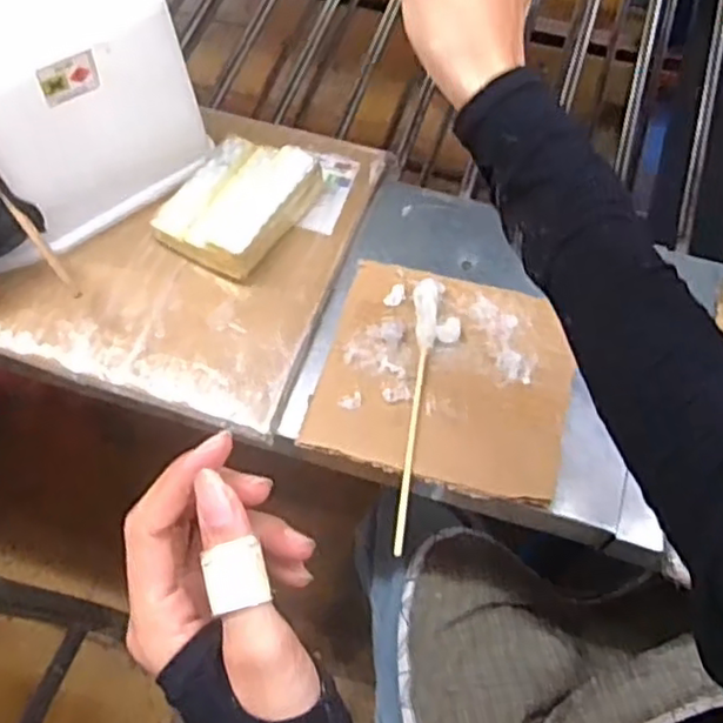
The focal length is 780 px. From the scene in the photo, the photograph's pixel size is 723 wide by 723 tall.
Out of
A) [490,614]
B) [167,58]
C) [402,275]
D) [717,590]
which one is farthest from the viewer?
[490,614]

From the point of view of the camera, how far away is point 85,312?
58.6cm

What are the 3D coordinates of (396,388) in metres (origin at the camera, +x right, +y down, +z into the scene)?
(0.025, 0.019, 0.552)

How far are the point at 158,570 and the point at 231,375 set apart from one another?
0.921ft

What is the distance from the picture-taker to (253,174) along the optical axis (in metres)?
0.604

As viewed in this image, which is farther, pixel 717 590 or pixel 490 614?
pixel 490 614

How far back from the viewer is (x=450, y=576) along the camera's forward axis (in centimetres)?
68.1

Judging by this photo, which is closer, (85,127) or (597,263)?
(597,263)

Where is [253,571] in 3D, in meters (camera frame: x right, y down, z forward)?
(-0.039, 0.076, 0.279)

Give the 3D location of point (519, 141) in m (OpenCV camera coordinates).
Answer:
(0.071, -0.099, 0.349)

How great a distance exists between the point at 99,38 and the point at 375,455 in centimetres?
32.6

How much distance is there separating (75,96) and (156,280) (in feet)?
0.465

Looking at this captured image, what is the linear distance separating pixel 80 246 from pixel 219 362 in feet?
0.512

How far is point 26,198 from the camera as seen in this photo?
562mm

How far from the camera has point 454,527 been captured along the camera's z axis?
731mm

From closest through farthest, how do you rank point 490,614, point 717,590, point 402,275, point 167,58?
point 717,590 < point 167,58 < point 402,275 < point 490,614

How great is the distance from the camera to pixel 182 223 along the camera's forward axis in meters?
0.588

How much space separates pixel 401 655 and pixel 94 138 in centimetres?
47.9

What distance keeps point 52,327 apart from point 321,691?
39.8 cm

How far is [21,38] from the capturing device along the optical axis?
0.495 meters

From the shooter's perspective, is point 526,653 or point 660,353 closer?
point 660,353

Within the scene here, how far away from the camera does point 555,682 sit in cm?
62.0

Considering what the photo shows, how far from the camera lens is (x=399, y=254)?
0.622 metres
